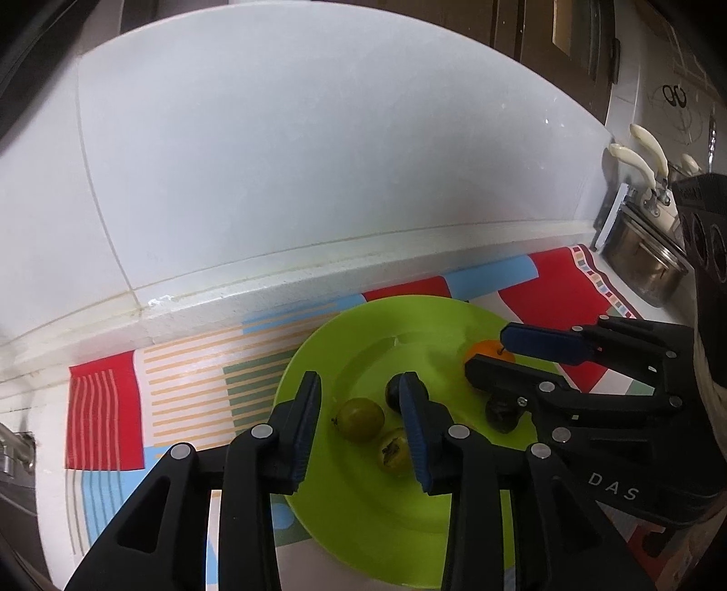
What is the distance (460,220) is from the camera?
0.860ft

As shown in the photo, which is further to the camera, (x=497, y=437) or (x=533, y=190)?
(x=533, y=190)

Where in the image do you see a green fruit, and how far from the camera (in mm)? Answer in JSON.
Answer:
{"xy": [361, 419], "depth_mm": 151}

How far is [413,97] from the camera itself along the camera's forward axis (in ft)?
0.514

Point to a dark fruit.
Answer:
(392,392)

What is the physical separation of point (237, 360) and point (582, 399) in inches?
8.34

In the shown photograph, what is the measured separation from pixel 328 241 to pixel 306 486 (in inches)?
6.93

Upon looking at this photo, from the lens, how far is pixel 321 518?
0.114 metres

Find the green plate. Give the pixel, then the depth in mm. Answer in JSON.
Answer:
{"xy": [364, 523], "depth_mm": 118}

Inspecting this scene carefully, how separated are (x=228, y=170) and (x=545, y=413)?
20.8 centimetres

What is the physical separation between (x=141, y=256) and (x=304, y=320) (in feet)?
0.461

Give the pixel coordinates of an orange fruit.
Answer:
(482, 351)

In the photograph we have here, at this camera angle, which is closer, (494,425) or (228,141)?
(228,141)

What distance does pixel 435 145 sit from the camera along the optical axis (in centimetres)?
19.2

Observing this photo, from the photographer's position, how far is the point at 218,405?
0.172m

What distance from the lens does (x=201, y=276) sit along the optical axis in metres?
0.188

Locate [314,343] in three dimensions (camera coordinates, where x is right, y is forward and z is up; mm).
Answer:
(-32, 196, -24)

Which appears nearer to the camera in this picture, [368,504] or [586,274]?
[368,504]

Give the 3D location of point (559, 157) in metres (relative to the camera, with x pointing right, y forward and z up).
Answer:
(0.254, 0.250, 0.193)

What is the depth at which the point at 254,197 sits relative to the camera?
0.168m

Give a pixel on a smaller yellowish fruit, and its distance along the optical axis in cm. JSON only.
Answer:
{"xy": [394, 453], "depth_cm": 13.7}

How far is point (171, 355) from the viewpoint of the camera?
18.3 centimetres
